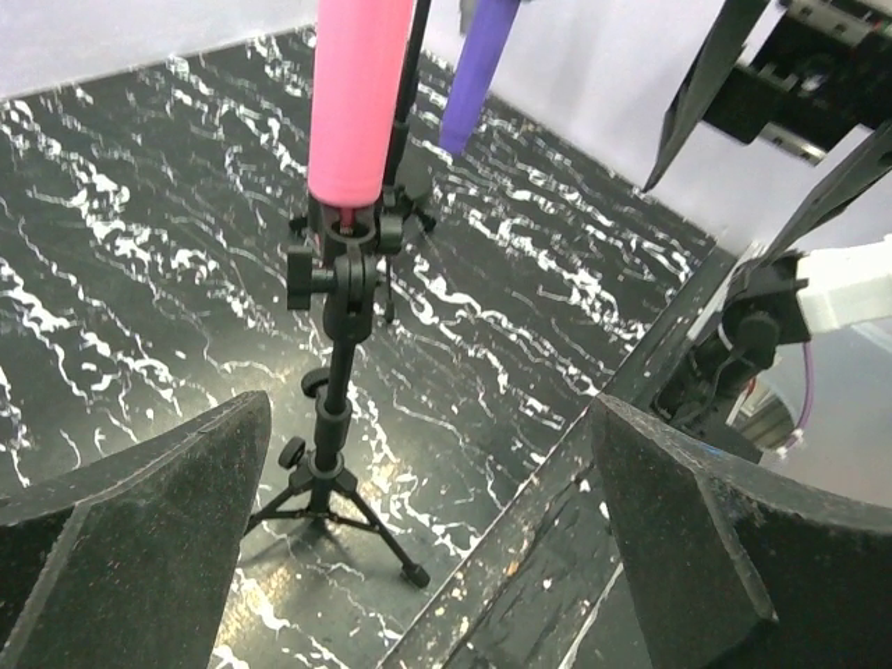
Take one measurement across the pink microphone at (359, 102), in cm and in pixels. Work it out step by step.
Physical span ≈ 3.2 cm
Edges: (313, 100), (395, 105)
Span in pixels = sqrt((395 - 313)^2 + (105 - 100)^2) = 82 px
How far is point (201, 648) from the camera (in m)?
0.108
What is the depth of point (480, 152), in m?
0.763
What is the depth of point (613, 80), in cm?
77.4
